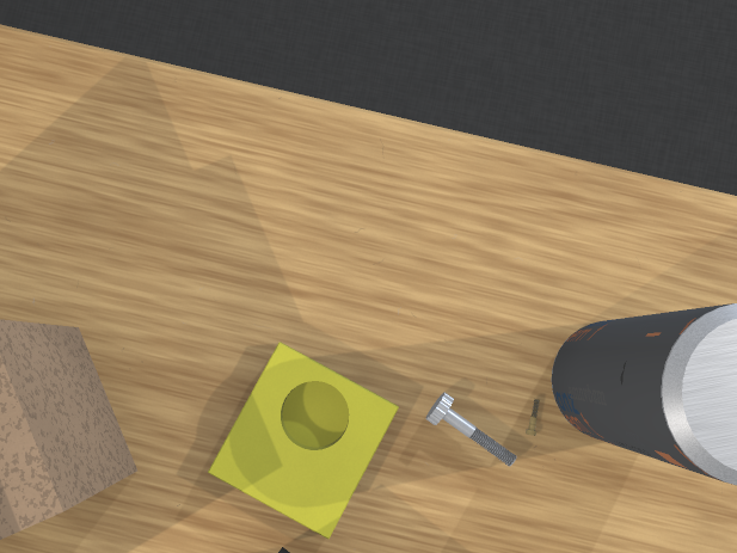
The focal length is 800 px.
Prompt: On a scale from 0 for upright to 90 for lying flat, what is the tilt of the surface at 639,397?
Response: 0°

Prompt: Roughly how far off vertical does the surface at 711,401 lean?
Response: 90°

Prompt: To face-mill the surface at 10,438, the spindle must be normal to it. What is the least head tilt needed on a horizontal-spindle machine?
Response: 90°

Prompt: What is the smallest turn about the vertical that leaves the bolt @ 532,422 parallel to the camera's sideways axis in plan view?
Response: 78°

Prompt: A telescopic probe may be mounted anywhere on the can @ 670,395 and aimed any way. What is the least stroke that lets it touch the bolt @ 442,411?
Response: 0.03 metres

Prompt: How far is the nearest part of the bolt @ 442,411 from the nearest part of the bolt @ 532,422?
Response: 0.01 metres

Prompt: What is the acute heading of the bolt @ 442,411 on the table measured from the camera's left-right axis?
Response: 36°

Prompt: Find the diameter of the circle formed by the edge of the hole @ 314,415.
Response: 0.03 metres

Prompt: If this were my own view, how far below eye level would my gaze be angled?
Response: 84°

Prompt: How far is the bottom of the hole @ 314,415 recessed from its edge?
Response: 0.01 metres

